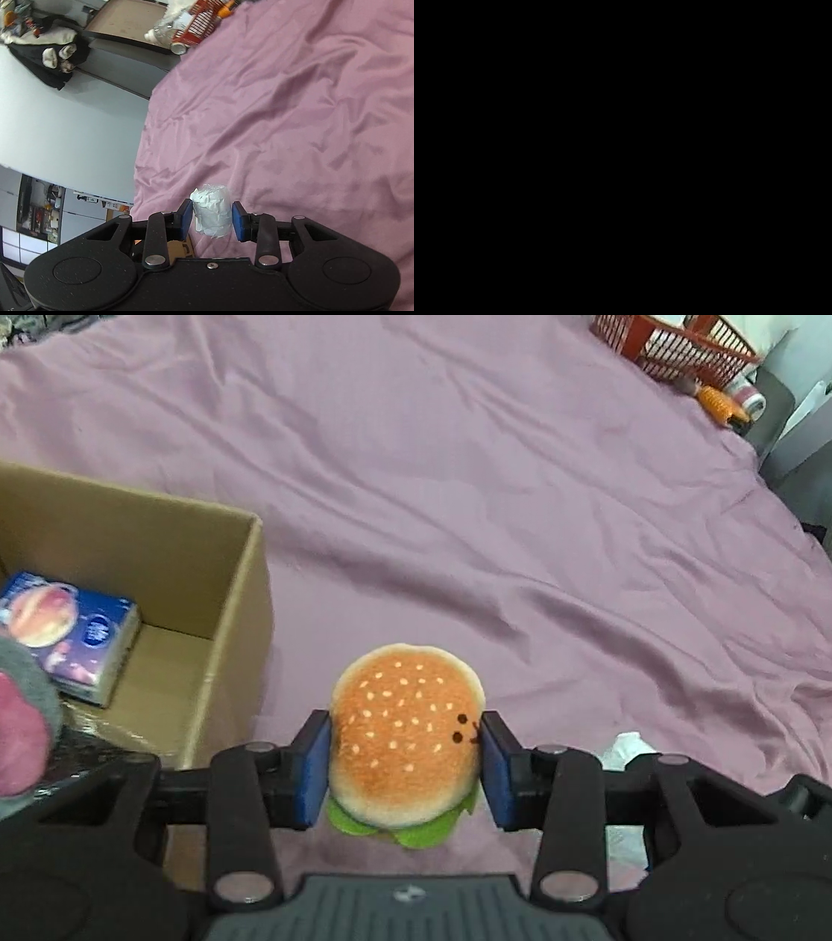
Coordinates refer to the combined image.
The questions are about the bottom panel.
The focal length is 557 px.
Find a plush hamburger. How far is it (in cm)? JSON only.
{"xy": [405, 743], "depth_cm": 12.6}
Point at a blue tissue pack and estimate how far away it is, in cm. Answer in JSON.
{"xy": [66, 634], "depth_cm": 20.9}
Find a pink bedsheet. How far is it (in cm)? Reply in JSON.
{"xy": [487, 466], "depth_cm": 36.2}
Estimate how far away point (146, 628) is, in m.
0.24
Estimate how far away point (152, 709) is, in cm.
22.3
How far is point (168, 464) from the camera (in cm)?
29.8
